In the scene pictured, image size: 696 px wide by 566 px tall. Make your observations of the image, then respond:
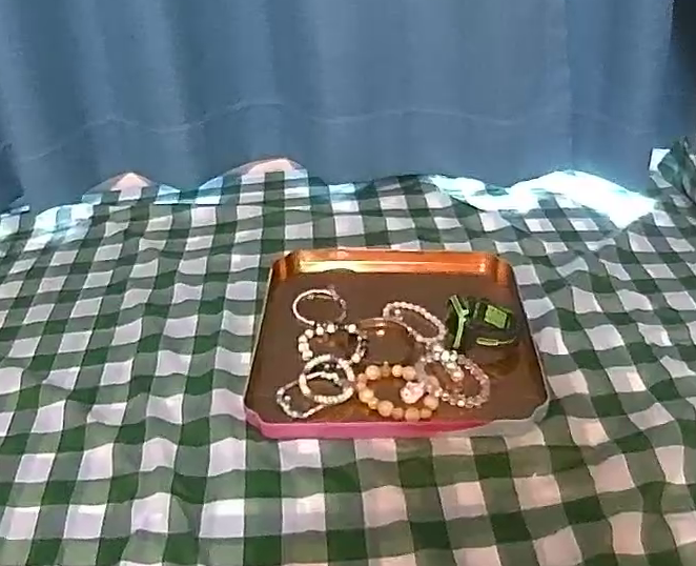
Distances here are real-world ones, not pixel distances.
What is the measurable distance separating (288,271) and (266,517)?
1.023 feet

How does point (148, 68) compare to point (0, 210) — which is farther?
point (0, 210)

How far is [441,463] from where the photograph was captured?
0.47m

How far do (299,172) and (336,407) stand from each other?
468 millimetres

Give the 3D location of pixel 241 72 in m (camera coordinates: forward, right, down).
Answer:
(0.798, -0.132, -0.276)

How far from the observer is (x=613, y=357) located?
56.9 cm

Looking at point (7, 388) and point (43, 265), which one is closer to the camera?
point (7, 388)

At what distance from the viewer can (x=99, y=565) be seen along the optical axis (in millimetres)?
404

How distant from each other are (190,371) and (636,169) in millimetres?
607

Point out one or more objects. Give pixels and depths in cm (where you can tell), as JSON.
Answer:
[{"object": "tray", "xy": [284, 407], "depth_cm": 52.9}, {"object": "small green box", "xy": [482, 321], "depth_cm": 59.8}, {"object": "bracelets", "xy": [390, 366]}]

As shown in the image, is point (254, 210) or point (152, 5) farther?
point (254, 210)

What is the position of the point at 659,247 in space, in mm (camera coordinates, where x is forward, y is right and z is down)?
(729, 381, -55)

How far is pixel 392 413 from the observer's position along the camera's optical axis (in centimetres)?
51.4

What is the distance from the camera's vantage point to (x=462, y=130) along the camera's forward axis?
0.79 metres

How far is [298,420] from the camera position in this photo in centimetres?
52.0

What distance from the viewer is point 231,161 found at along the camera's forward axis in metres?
0.87

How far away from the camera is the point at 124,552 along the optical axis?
410mm

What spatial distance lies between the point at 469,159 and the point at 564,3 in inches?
9.33
